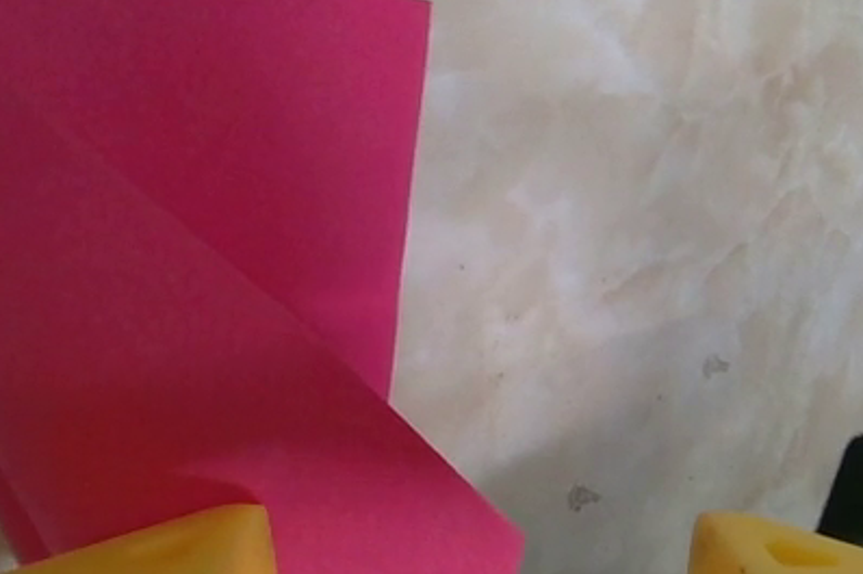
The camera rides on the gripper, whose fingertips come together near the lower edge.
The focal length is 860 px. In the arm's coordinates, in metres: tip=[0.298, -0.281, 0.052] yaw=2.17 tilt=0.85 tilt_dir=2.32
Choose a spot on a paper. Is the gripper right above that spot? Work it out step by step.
Paper: pixel (116, 165)
Spot straight below the gripper: (428, 517)
Offset right in the picture ≈ -0.021 m
Offset up in the picture ≈ 0.042 m
Picture right, in the arm's axes = (cos(yaw), sin(yaw)) = (cos(2.17), sin(2.17)) = (-0.564, 0.826)
Picture up, in the arm's axes = (-sin(yaw), cos(yaw)) = (-0.826, -0.564)
Move = offset right × picture right + offset up × picture up = -0.021 × (-0.564, 0.826) + 0.042 × (-0.826, -0.564) = (-0.023, -0.041) m
New position = tip + move = (0.298, -0.281) + (-0.023, -0.041) = (0.275, -0.322) m
Length of the move = √((-0.023)² + (-0.041)²) = 0.047 m
Lined up (within 0.02 m)? 0.047 ≥ 0.02, so no
